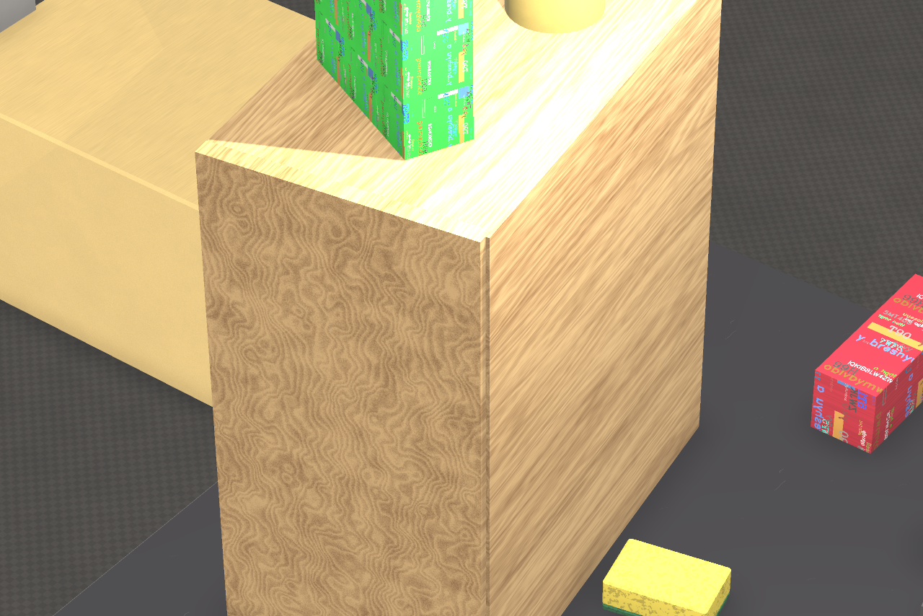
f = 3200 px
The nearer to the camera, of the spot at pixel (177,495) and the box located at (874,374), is the box located at (874,374).
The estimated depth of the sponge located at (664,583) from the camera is 2.9 m.
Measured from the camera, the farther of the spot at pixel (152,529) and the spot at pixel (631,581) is the spot at pixel (152,529).
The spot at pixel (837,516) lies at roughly 3.1 m from the camera.
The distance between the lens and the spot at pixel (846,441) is 3.1 m.
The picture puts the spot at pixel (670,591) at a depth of 2.9 m.
